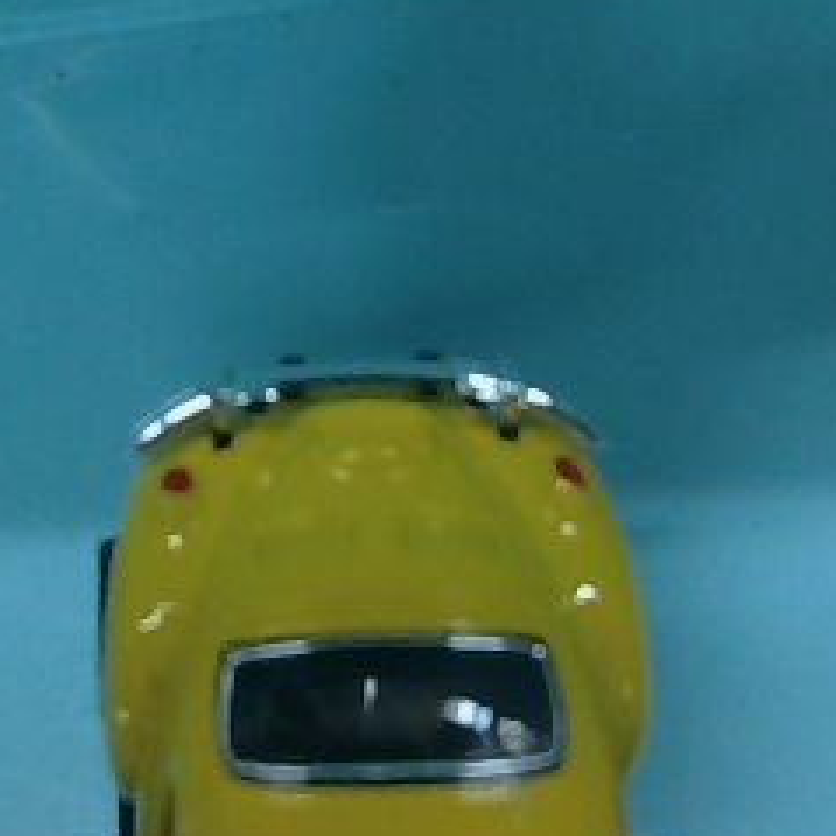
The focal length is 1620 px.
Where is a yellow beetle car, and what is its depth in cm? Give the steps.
Pixel: (376, 648)
Edge pixels: (117, 776), (624, 776)
Size in pixels = 624 − 117 = 507 px
Real size ≈ 4.5 cm
Depth = focal length × real size / size in pixels = 1620 × 4.5 / 507 = 14.4 cm
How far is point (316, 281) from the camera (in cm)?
18.0
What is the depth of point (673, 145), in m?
0.169
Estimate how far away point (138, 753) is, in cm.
14.5
